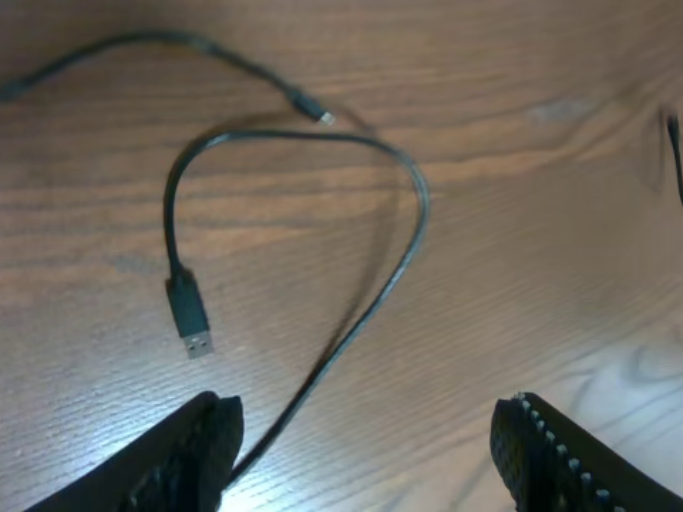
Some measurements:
sideways alignment to the black USB plug at (x=184, y=293): Left: 3.8 inches.
the black USB plug at (x=184, y=293) depth along approach from fingertips: 5.3 inches.
